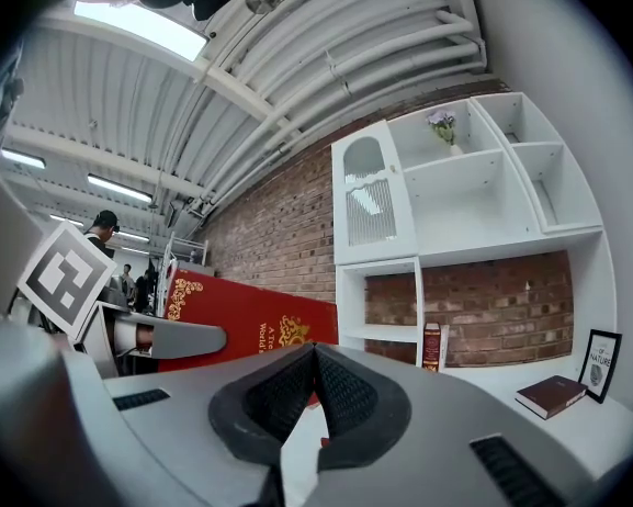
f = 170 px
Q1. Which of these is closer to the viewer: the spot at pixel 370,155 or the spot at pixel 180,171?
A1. The spot at pixel 370,155.

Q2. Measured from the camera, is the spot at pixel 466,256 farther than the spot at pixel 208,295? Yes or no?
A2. Yes.

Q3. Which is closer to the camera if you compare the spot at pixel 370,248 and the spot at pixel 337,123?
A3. The spot at pixel 370,248.

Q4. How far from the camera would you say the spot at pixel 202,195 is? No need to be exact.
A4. 2130 millimetres.

